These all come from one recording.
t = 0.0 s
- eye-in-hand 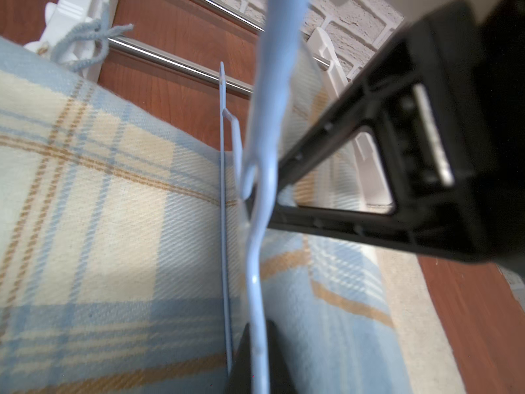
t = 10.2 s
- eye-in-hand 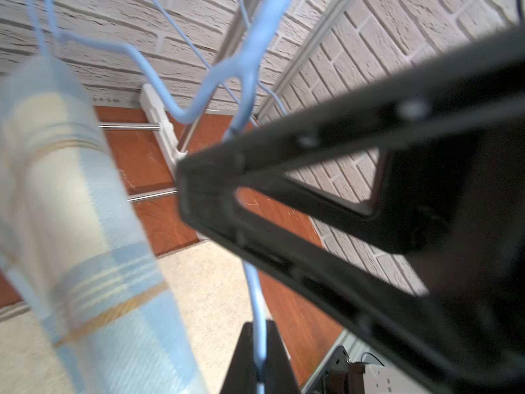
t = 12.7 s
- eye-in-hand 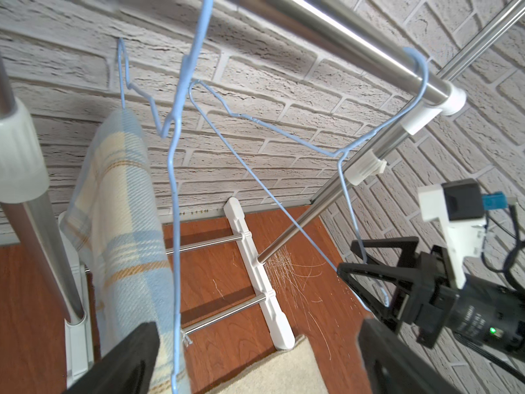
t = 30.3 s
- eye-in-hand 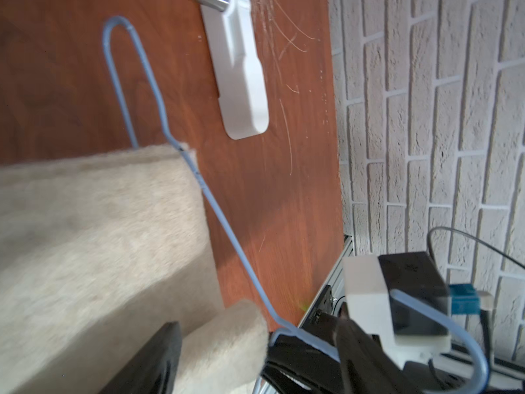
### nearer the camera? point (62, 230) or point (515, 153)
Point (62, 230)

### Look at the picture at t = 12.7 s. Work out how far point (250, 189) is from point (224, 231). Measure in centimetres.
Roughly 14.0 cm

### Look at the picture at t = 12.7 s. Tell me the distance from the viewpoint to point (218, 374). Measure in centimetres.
Roughly 42.7 cm

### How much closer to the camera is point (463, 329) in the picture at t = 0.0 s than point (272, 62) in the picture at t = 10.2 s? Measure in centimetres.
38.0 cm

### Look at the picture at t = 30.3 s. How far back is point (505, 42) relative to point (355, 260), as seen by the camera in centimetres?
Roughly 26.7 cm

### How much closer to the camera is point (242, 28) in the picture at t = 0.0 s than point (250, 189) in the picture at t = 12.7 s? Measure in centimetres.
26.9 cm

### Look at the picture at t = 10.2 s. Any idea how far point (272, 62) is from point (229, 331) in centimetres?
Roughly 68.6 cm

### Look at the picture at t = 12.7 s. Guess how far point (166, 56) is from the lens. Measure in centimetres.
Roughly 29.7 cm

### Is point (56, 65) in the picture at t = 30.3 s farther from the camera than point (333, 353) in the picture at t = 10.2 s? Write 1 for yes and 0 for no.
0

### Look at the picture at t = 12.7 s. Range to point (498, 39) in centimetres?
Roughly 52.3 cm

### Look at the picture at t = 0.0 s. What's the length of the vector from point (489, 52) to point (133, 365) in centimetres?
Roughly 17.3 cm

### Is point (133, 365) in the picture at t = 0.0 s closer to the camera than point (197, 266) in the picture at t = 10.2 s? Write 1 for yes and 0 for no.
1

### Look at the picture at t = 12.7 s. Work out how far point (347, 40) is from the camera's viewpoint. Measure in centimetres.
Roughly 14.3 cm

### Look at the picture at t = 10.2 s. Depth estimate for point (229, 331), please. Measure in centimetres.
Roughly 42.2 cm

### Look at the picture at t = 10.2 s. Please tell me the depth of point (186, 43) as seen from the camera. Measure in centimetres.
Roughly 51.0 cm

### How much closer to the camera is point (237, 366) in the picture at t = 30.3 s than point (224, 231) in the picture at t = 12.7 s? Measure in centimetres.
46.6 cm

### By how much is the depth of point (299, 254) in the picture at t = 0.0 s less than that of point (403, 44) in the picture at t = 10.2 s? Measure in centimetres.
43.8 cm

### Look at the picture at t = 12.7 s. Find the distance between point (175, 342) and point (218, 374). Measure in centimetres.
Roughly 37.1 cm

